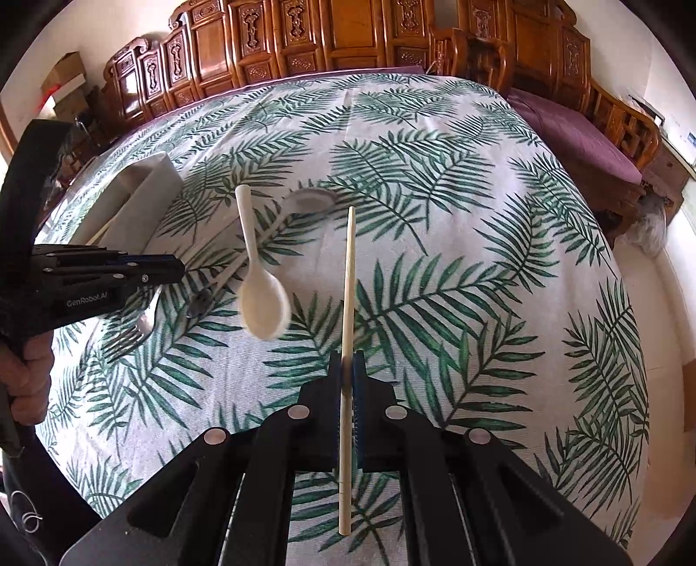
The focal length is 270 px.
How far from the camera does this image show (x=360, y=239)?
199mm

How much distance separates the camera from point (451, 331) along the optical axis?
156 millimetres

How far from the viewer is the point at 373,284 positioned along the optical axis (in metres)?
0.178

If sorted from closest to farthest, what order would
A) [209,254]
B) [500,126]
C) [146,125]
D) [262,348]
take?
[262,348] → [209,254] → [500,126] → [146,125]

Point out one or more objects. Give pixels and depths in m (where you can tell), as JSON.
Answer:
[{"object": "cloth", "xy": [435, 270], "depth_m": 0.179}, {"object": "tabletop", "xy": [479, 261], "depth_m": 0.179}, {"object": "chopstick", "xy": [348, 279]}]

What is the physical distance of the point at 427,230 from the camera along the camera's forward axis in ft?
0.650

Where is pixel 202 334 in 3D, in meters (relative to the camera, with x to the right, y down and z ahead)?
(-0.103, 0.029, 0.172)

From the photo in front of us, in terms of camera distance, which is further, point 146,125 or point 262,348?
point 146,125

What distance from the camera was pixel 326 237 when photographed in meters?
0.204

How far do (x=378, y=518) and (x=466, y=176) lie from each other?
28.6 cm

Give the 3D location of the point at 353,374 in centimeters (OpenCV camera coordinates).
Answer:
(0.3, 3.3, 10.6)

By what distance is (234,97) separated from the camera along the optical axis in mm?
474

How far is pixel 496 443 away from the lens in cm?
6.2

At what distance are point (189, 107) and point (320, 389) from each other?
1.488 m

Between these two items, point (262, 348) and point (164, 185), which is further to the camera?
point (164, 185)

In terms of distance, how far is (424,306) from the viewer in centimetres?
16.7

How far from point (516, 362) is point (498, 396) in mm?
26

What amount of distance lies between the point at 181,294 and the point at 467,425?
0.227 metres
